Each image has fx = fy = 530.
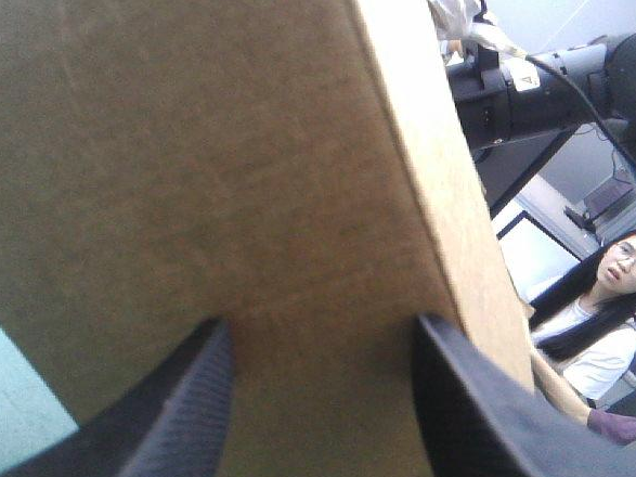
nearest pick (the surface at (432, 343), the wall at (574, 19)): surface at (432, 343)
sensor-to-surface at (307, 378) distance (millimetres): 125
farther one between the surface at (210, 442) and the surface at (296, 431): surface at (296, 431)
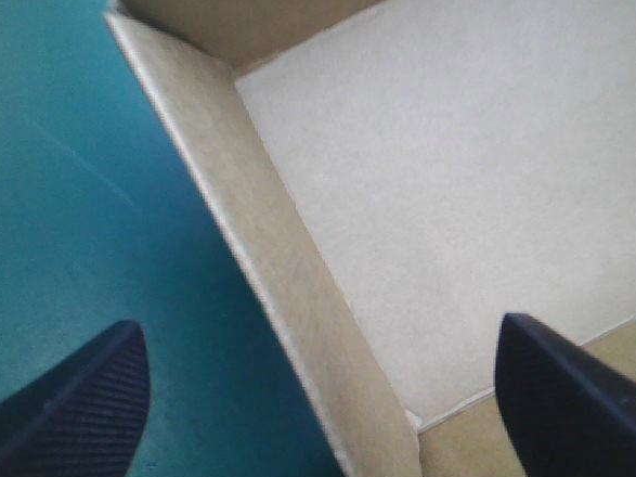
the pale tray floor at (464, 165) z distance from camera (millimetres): 239
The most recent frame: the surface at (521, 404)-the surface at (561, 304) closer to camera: surface at (521, 404)
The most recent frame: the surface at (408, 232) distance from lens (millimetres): 241
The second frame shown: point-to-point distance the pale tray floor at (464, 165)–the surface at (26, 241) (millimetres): 192
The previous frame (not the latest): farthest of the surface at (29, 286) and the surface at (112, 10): surface at (29, 286)
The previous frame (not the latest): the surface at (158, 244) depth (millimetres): 115
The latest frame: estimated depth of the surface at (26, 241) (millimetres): 230
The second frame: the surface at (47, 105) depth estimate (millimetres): 225
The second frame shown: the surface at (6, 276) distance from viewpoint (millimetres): 231
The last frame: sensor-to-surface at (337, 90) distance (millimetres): 231
